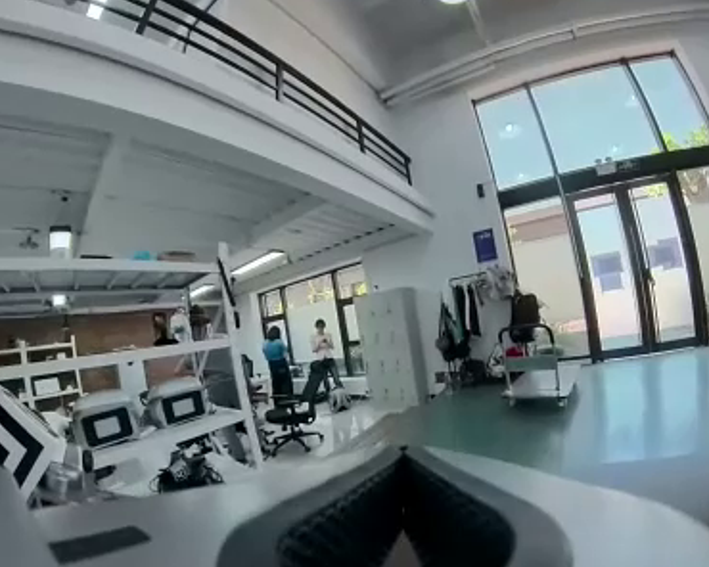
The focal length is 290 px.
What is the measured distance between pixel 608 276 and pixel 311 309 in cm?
531.6

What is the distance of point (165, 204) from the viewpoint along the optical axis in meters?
2.849

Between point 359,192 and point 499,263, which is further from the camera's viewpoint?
point 499,263

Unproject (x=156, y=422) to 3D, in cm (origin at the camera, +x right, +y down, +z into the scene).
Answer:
(-109.6, 72.1, 135.1)

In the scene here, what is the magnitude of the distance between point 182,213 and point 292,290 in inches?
135.57

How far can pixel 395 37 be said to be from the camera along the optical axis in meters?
4.104

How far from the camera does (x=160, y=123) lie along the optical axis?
146.6 centimetres

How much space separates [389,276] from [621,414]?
12.207 feet

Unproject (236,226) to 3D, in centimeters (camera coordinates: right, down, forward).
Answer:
(-155.8, -74.6, 375.6)

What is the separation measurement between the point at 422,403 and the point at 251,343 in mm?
4406

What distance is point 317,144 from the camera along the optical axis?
2406mm

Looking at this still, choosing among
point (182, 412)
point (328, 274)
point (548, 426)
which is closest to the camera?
point (182, 412)

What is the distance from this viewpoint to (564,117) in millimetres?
3384

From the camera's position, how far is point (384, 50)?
4.365 metres

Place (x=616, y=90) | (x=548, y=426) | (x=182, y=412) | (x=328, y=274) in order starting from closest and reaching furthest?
(x=182, y=412), (x=548, y=426), (x=616, y=90), (x=328, y=274)

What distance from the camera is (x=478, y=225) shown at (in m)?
3.947

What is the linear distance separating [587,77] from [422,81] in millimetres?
2653

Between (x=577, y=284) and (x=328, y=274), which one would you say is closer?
(x=577, y=284)

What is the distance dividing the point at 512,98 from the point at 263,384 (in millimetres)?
6617

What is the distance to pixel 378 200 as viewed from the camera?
125.61 inches

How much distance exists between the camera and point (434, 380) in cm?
426.6

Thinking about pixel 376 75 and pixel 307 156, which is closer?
pixel 307 156

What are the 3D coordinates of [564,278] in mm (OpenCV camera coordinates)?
(2914, -104, 3413)
